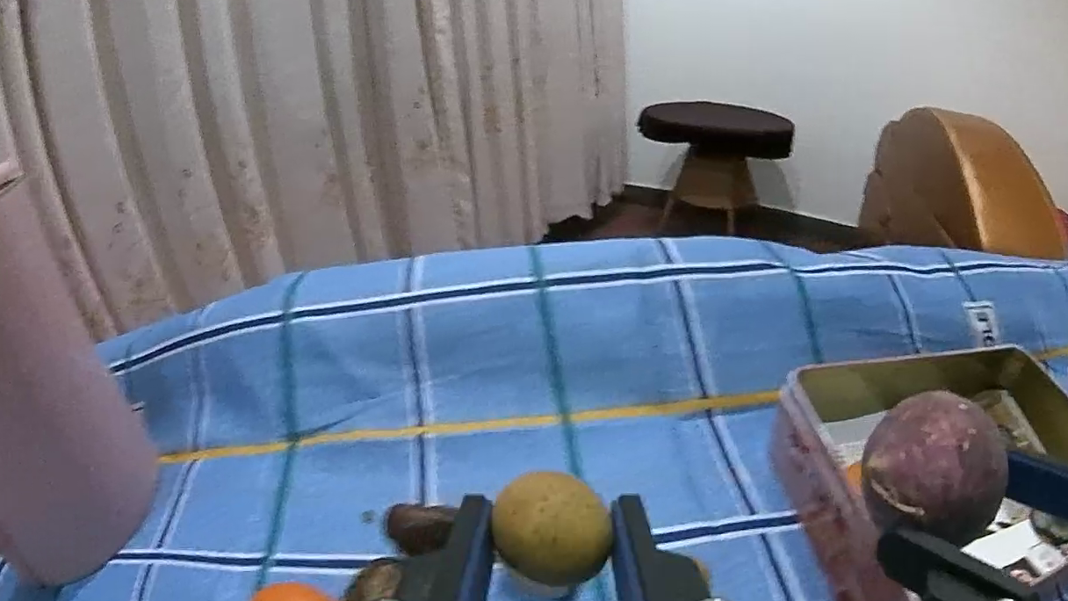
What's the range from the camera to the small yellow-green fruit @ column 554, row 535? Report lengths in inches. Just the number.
4.1
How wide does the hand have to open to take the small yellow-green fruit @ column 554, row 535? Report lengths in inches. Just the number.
1.1
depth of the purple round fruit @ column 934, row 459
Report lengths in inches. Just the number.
4.5
